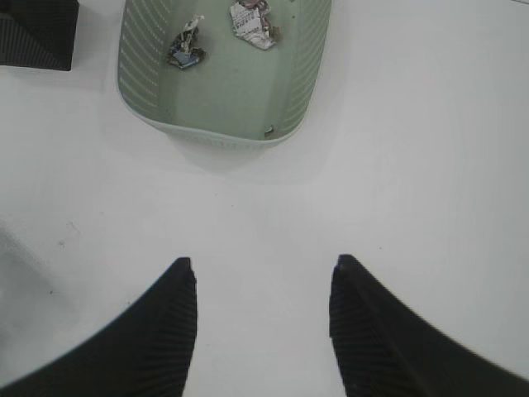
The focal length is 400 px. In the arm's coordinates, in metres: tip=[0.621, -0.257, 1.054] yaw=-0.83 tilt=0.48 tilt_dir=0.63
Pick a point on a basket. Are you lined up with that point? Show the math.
Basket: pixel (222, 83)
Spot straight below the gripper: (240, 222)
Offset right in the image ≈ -0.016 m
Offset up in the image ≈ 0.137 m
Image right, in the arm's axes = (cos(yaw), sin(yaw)) = (cos(-0.83), sin(-0.83)) = (0.675, -0.738)
Image up, in the arm's axes = (-sin(yaw), cos(yaw)) = (0.738, 0.675)
Move = offset right · image right + offset up · image up = -0.016 · (0.675, -0.738) + 0.137 · (0.738, 0.675) = (0.090, 0.104) m
New position = tip + move = (0.621, -0.257) + (0.090, 0.104) = (0.711, -0.153) m
Distance to move = √(0.090² + 0.104²) = 0.138 m
Lined up (within 0.02 m)? 0.138 ≥ 0.02, so no
